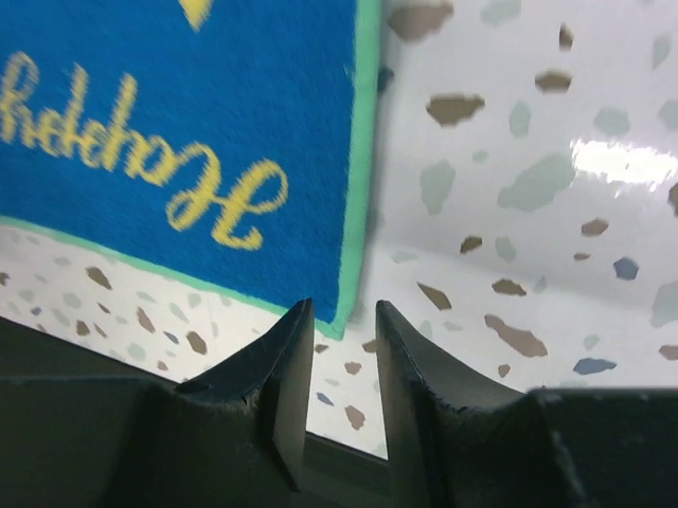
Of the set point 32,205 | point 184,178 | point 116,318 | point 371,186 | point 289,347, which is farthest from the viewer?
point 116,318

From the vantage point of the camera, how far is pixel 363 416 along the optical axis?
0.247m

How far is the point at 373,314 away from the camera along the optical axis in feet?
0.672

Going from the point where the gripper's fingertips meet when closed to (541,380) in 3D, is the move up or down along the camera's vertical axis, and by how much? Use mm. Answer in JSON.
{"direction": "down", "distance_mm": 37}

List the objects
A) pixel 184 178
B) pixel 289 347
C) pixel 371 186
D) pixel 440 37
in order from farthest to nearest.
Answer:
pixel 184 178
pixel 371 186
pixel 440 37
pixel 289 347

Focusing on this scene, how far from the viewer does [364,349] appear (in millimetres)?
219

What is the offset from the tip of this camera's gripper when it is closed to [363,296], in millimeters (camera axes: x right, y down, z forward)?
(9, 0, 51)

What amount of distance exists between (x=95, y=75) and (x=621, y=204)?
8.59 inches

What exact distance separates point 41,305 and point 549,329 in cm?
34.8

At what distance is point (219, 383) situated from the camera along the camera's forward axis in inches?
2.98

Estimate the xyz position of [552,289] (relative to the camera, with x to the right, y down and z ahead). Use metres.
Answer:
(0.082, 0.012, 0.166)

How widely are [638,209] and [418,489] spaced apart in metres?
0.126

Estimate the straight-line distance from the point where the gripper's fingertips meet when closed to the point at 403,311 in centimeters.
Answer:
5.6

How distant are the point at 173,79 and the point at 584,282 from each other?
183 mm

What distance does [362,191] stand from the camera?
0.164 metres

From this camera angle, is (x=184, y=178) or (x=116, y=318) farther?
(x=116, y=318)

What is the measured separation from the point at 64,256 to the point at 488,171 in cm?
26.8

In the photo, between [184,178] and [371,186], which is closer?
[371,186]

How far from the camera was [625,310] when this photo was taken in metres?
0.160

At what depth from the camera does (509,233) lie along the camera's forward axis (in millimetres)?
161

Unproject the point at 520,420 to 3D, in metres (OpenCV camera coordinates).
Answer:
(0.014, 0.013, 0.034)

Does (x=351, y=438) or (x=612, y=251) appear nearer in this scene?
(x=612, y=251)

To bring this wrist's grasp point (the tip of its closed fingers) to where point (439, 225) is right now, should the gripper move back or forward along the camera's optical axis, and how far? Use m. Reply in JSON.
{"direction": "forward", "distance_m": 0.020}

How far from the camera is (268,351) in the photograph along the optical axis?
9.6cm

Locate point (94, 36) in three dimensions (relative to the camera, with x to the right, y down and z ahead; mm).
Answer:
(-106, -94, 173)

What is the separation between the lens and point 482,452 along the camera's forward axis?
43 mm

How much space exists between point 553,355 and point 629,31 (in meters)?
0.125
